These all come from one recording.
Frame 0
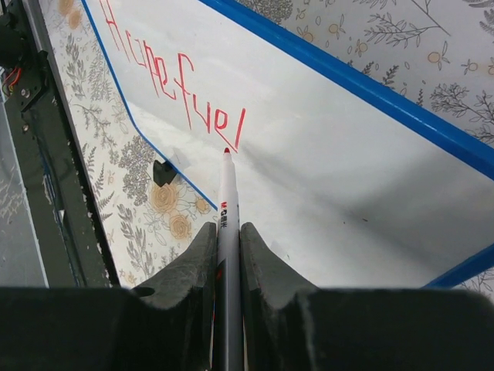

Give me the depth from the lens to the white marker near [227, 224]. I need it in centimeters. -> About 14 cm
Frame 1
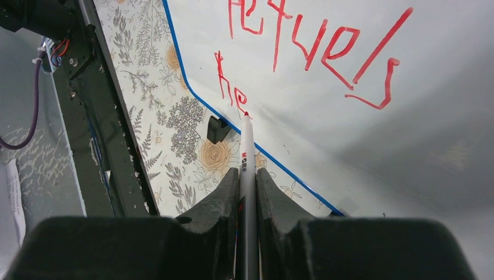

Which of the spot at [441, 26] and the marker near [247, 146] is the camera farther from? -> The marker near [247, 146]
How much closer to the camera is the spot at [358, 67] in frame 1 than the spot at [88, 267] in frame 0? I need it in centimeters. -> 31 cm
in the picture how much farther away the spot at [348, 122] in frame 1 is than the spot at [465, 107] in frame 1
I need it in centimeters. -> About 5 cm
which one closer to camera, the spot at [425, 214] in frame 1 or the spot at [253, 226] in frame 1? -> The spot at [253, 226] in frame 1
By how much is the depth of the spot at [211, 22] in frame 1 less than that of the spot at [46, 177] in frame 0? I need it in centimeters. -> 30 cm
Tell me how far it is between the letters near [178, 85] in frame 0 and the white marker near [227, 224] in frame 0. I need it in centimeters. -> About 12 cm
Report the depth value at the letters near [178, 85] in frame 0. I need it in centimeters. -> About 21 cm
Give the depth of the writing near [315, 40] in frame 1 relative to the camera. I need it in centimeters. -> About 13 cm
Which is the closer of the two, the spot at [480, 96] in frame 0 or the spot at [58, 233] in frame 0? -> The spot at [480, 96] in frame 0
